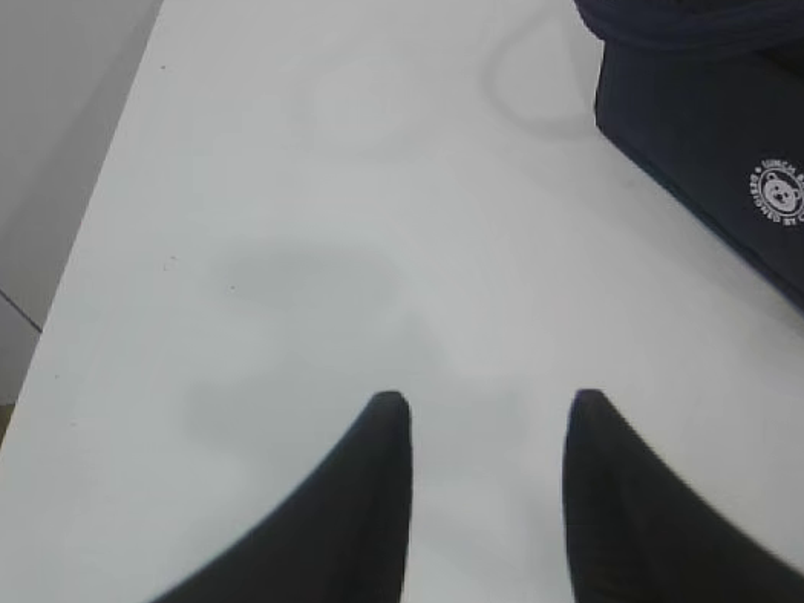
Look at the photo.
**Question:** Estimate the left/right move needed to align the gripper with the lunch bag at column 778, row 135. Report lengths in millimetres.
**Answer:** Right by 134 millimetres.

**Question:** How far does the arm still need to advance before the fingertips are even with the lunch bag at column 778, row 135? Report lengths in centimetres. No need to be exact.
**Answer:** 24 centimetres.

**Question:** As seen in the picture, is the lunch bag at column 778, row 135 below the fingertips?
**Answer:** No.

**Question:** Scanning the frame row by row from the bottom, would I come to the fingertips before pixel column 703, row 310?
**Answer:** Yes.

